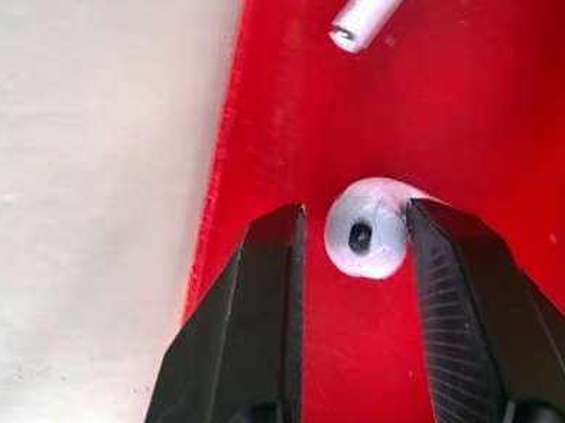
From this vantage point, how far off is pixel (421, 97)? 114 millimetres
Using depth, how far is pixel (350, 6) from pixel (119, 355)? 83 millimetres
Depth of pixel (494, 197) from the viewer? 121 millimetres
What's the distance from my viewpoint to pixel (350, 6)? 105 millimetres
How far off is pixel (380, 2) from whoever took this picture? 104 millimetres
